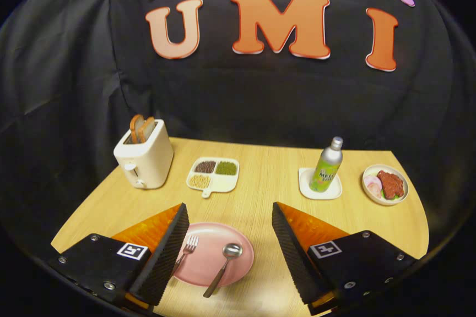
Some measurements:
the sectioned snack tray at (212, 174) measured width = 16 cm
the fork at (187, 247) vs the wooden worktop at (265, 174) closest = the fork
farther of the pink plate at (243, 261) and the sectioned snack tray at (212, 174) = the sectioned snack tray
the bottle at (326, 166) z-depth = 40 cm
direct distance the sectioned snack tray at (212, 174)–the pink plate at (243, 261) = 32 cm
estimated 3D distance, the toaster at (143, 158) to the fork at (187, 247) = 29 cm
